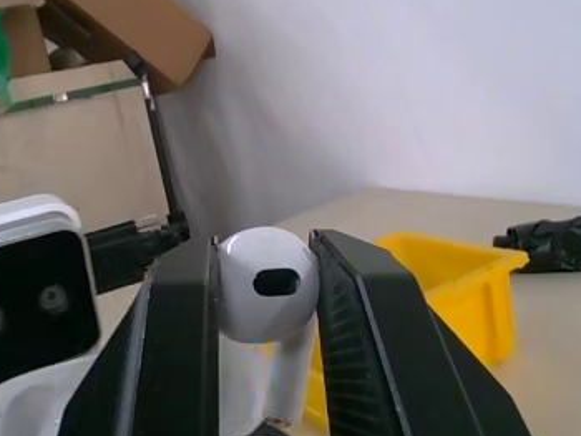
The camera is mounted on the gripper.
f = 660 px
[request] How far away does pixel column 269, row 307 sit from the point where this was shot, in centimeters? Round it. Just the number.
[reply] 10
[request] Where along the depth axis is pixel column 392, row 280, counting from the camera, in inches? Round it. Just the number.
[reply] 3
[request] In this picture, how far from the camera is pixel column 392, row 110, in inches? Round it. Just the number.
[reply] 37
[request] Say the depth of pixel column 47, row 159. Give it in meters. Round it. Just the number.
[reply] 1.02
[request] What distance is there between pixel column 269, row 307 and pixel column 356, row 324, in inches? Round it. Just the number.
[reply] 1
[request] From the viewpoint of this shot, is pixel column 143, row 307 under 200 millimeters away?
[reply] Yes.
